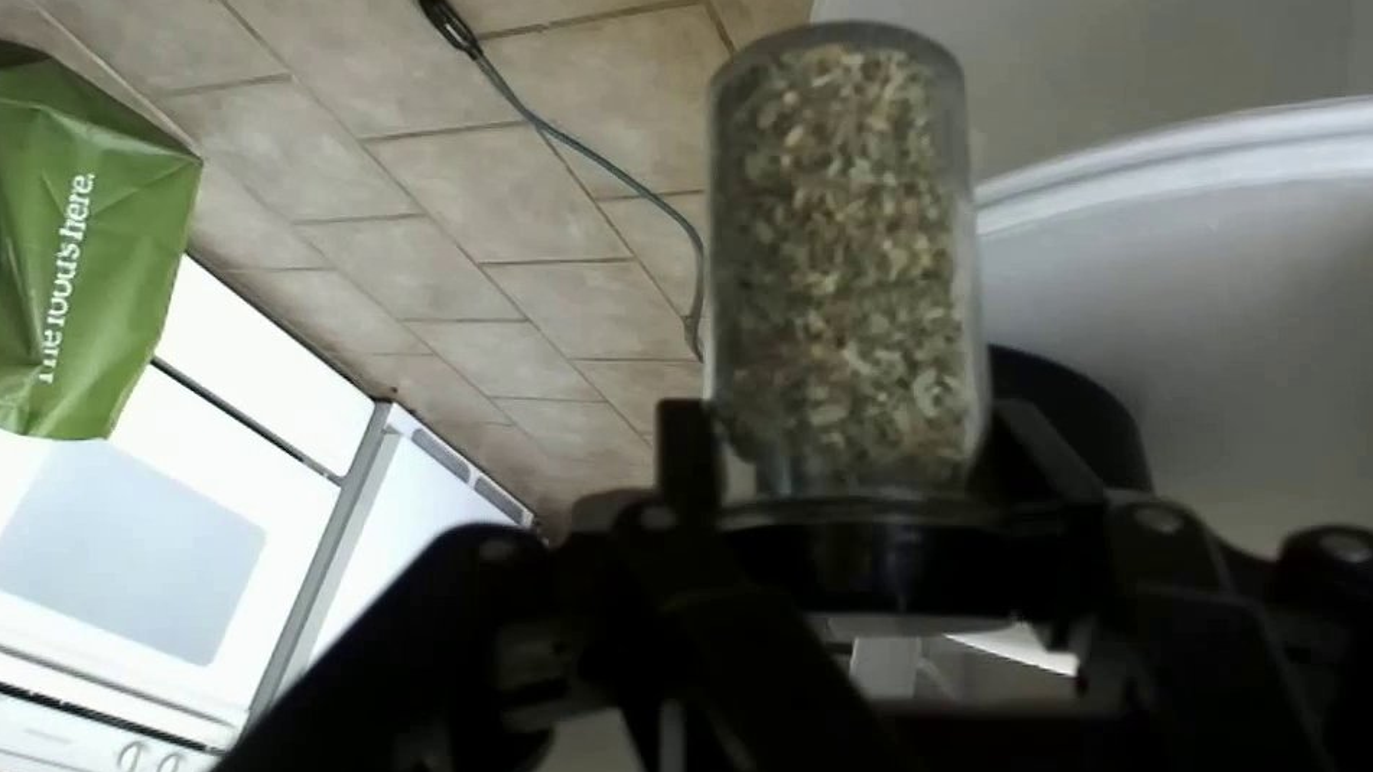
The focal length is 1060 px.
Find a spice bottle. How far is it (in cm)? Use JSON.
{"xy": [849, 354], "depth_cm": 15.1}
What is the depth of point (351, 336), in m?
2.21
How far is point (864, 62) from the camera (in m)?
0.17
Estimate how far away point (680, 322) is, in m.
1.77
